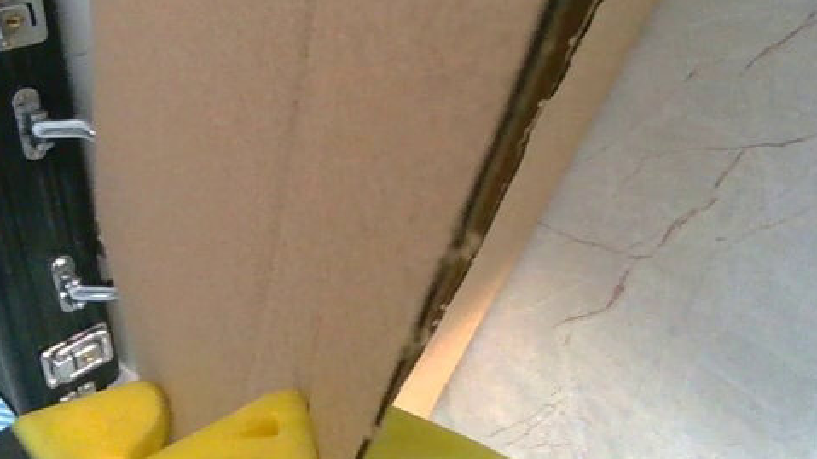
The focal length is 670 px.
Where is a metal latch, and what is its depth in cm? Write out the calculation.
Pixel: (82, 354)
Edge pixels: (43, 372), (110, 340)
Size in pixels = √((110 - 43)² + (372 - 340)²) = 74 px
Actual size ≈ 4.0 cm
Distance from the camera = focal length · actual size / size in pixels = 670 · 4.0 / 74 = 36.2 cm
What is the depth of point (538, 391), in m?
0.190
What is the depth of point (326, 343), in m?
0.082
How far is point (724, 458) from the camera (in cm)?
15.6
